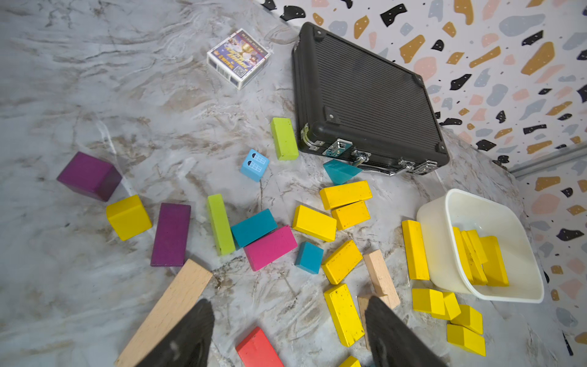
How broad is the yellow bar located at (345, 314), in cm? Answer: 3.3 centimetres.
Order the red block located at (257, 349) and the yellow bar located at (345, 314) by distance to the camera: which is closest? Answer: The red block.
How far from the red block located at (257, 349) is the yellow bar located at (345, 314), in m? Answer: 0.112 metres.
